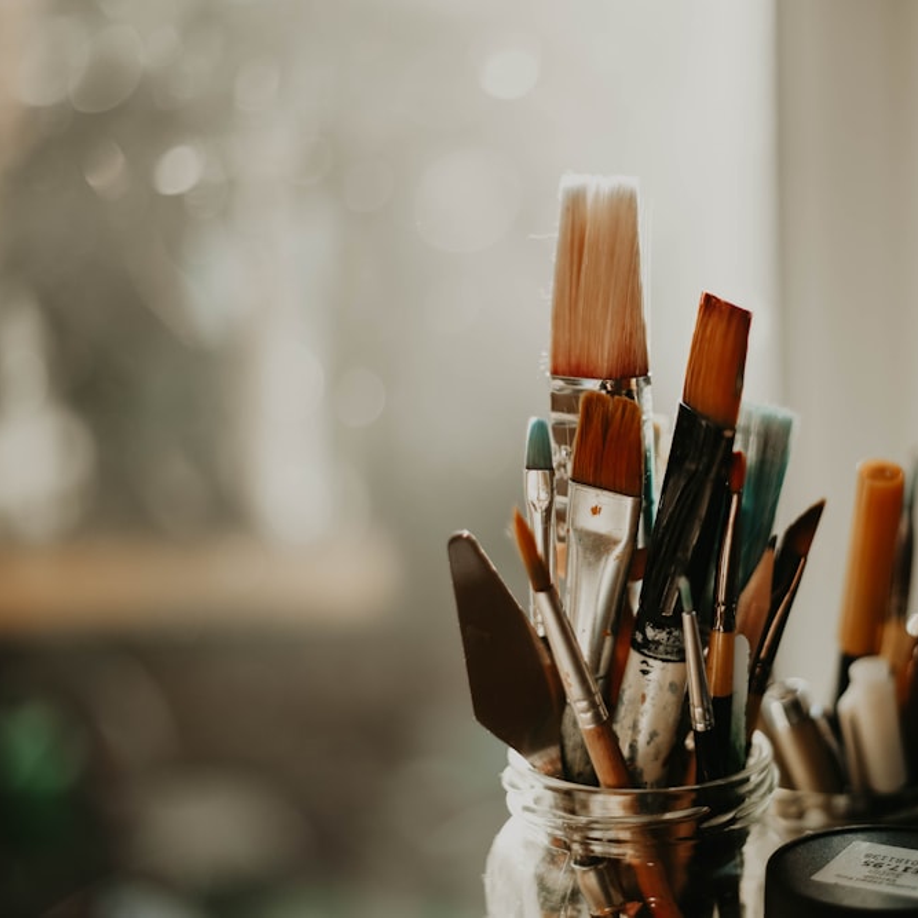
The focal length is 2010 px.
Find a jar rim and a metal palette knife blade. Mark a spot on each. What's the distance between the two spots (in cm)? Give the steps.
Jar rim: at (567, 786), depth ≈ 52.9 cm
Metal palette knife blade: at (507, 661), depth ≈ 53.5 cm
Gap in the image plane ≈ 3.6 cm
Depth gap = 53.5 − 52.9 = 0.6 cm
Total distance = √(gap in the image plane² + depth gap²) = √(3.6² + 0.6²) = 3.6 cm
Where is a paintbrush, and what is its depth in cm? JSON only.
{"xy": [680, 537], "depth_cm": 53.9}
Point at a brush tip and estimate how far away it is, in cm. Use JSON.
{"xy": [598, 281], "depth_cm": 54.3}
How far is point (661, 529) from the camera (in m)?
0.541
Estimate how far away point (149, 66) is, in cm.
79.3
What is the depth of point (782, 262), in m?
0.743
